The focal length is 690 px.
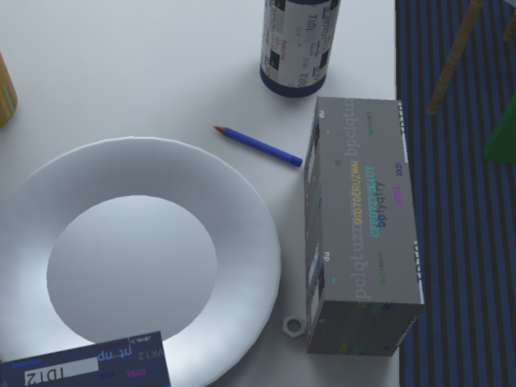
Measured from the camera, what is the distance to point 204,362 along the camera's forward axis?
1.577 ft

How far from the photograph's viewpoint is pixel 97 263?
529mm

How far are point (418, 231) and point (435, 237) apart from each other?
4.3 centimetres

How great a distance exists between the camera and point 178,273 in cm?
52.8

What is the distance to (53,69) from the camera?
2.085 ft

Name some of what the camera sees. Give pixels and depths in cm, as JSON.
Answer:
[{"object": "pen", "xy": [260, 146], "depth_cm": 59.2}, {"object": "box", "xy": [359, 230], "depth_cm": 44.9}]

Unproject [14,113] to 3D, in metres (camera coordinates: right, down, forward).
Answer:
(-0.212, -0.070, 0.599)

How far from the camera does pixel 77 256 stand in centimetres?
53.1

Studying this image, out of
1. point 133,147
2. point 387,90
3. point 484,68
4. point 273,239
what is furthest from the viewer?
point 484,68

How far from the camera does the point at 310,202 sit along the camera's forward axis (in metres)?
0.527

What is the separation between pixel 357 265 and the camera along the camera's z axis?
0.435 meters

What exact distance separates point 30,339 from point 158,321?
90 millimetres

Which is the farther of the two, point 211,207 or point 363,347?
point 211,207

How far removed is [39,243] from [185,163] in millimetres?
131

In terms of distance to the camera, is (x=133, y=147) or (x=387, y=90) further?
(x=387, y=90)

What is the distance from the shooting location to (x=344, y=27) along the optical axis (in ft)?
2.239

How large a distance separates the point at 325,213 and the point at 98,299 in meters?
0.186

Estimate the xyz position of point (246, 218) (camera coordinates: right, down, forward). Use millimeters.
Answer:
(-9, 20, 544)
